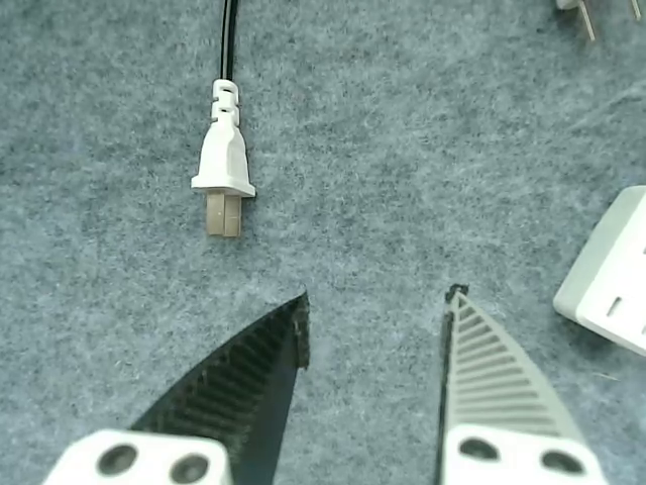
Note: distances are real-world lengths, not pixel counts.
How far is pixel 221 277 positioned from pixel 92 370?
0.209ft

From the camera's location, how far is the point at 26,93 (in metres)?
0.169

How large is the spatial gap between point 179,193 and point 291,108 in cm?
5.1

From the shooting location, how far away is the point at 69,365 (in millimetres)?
178

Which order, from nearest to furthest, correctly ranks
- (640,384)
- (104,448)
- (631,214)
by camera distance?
(104,448) → (631,214) → (640,384)

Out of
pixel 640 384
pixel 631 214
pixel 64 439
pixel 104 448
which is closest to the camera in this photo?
pixel 104 448

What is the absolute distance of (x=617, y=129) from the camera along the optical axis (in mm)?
152

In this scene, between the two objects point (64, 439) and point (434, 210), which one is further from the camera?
point (64, 439)

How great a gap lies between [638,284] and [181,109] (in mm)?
161

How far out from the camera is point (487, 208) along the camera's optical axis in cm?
15.8

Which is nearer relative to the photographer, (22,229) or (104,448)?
(104,448)

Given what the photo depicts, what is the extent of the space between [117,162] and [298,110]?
6.9cm

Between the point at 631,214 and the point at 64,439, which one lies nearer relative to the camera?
the point at 631,214

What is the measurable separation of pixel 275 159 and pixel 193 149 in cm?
3.0

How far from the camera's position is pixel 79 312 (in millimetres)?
175

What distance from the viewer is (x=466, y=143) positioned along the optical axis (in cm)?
15.6

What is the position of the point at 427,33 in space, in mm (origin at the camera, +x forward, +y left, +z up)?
(155, -36, 70)

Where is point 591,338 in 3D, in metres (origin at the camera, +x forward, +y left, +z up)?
(0.160, -0.094, -0.034)

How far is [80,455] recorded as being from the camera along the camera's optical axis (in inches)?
2.83

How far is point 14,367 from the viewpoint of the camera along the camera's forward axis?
0.180 meters

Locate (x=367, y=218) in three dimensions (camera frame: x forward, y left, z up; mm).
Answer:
(162, -16, 8)

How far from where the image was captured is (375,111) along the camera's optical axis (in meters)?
0.158

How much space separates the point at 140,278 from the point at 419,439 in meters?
0.120
